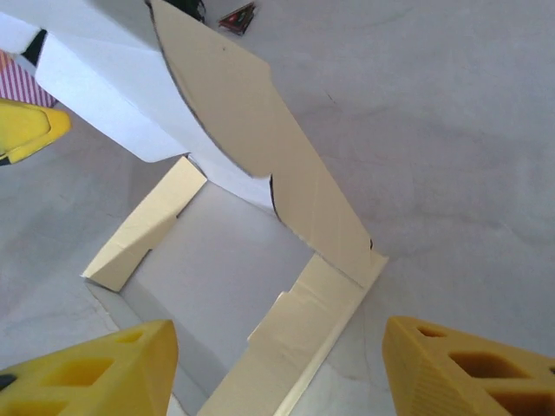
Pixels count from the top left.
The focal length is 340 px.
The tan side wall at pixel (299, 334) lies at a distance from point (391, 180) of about 14.2 cm.
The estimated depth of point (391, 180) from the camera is 26.8 cm.
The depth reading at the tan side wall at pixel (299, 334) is 19.5 cm.
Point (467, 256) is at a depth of 21.8 cm.
